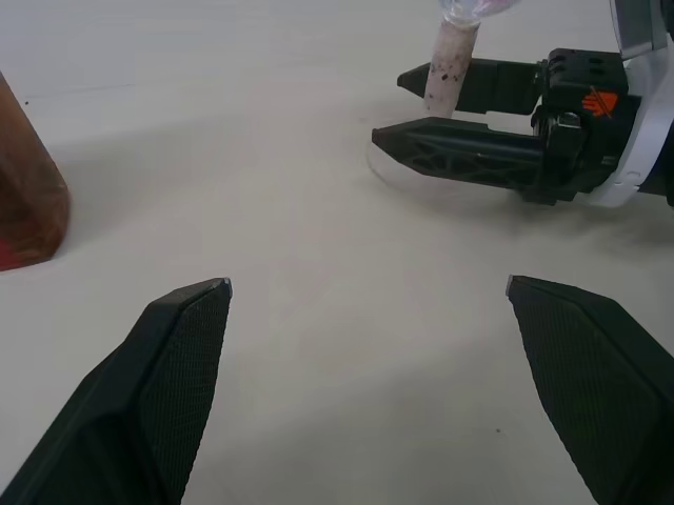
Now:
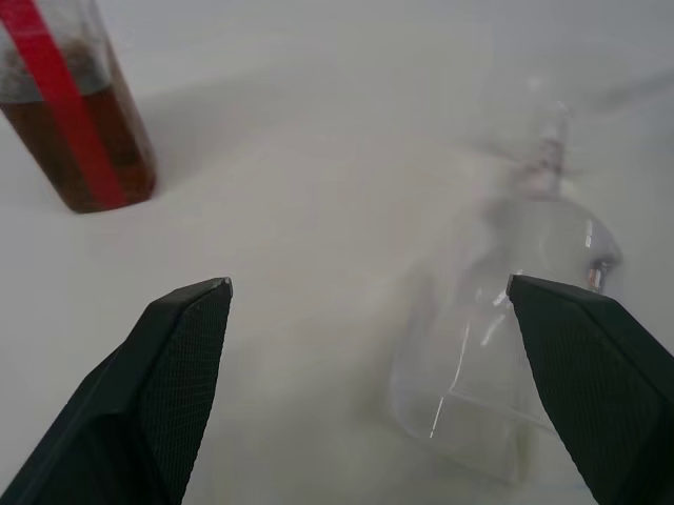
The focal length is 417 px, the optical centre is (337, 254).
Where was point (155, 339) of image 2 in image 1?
on the gripper
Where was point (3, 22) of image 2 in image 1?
out of view
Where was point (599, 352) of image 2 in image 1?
on the gripper
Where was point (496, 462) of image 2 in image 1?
out of view
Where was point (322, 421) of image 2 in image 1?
out of view
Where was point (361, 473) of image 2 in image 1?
out of view
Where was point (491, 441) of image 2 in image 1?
out of view
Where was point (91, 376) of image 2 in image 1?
on the gripper
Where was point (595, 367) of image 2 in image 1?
on the gripper
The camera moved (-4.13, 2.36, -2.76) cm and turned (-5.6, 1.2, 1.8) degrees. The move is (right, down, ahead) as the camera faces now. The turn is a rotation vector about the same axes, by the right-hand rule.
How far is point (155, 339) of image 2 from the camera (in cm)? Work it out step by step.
In image 1: it moves with the camera, so can't triangulate
Estimated depth ≈ 6.8 cm
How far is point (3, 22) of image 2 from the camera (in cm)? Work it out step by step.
In image 1: out of view, so can't triangulate
Estimated depth ≈ 13.2 cm
